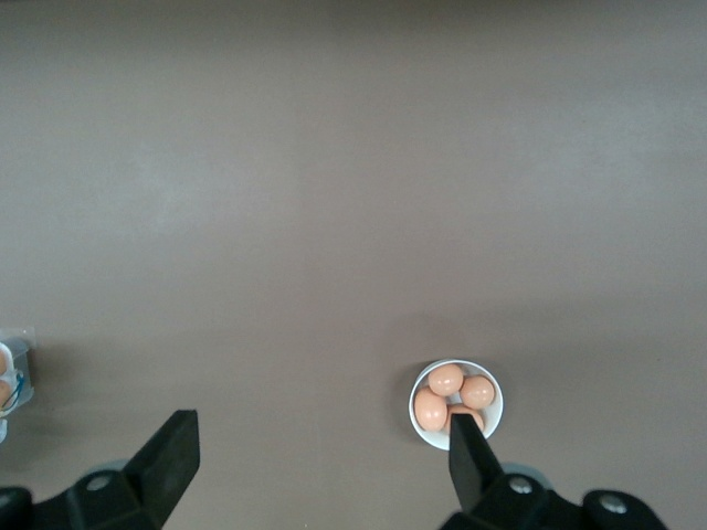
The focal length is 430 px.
Question: How far are the gripper fingertips from the brown egg located at x=431, y=407?
A) 0.86m
B) 1.82m
C) 0.41m
Answer: C

Question: what's the forward distance to the bowl located at x=492, y=413 from the fingertips along the tool axis
A) 0.36m
B) 0.15m
C) 0.23m
Answer: A

Question: gripper has to go left to reach the bowl located at x=492, y=413?
A) Yes
B) No
Answer: B

